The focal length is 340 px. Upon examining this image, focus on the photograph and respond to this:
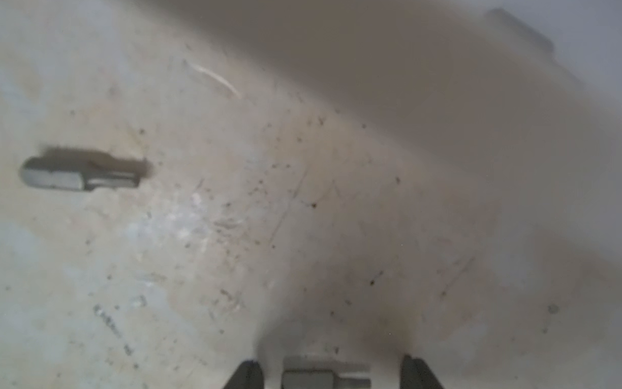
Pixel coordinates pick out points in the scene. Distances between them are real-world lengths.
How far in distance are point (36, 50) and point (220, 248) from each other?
0.058 m

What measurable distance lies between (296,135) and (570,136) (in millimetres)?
64

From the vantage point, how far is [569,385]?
99 mm

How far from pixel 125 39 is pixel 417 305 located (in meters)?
0.093

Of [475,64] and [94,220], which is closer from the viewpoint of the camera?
[475,64]

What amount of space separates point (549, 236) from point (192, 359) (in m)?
0.101

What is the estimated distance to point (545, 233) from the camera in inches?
3.30

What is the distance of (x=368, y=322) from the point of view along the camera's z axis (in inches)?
3.73

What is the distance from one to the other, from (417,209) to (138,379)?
0.302 ft

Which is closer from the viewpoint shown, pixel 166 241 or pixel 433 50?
pixel 433 50

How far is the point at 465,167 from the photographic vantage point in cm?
8.0

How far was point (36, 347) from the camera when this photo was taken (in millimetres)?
106

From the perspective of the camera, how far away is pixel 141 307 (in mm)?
99

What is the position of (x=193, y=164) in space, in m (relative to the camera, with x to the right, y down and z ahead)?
(-0.028, -0.007, 0.084)

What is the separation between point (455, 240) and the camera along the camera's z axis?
86 mm

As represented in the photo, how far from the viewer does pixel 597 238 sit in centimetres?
8.4

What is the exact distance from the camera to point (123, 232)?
9.1cm

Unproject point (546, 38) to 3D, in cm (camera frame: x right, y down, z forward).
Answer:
(5.0, -3.1, 6.7)

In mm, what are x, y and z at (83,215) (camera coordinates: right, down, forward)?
(-57, 4, 90)

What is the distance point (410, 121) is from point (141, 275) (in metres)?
0.078

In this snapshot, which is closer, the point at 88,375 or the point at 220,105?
the point at 220,105
